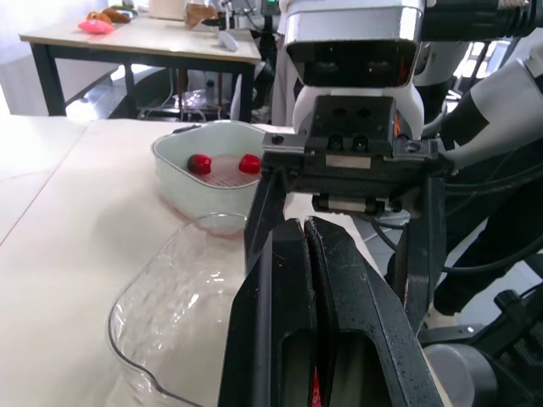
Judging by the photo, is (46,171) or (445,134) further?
(46,171)

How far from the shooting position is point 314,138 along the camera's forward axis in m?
0.141

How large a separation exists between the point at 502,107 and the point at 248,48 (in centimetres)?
103.1

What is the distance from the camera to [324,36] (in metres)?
0.103

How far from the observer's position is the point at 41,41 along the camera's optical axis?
98.7 centimetres

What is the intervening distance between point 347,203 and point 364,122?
1.59 inches

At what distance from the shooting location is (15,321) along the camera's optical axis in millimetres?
266

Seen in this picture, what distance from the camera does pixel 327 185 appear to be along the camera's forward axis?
0.513ft

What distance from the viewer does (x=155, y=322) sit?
0.908ft

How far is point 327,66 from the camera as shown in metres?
0.121

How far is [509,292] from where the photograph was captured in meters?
0.565

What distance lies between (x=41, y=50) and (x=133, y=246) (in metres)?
0.997

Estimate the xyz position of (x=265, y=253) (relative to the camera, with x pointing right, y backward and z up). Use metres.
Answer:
(-0.002, -0.074, -0.011)

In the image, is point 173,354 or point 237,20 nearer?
point 173,354

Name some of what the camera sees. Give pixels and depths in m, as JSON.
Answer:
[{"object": "colander", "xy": [222, 174], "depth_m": 0.453}]

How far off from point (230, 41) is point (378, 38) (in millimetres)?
1177

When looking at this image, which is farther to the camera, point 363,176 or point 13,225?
point 13,225

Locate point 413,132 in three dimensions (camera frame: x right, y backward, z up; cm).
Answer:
(6.7, -16.0, 3.4)
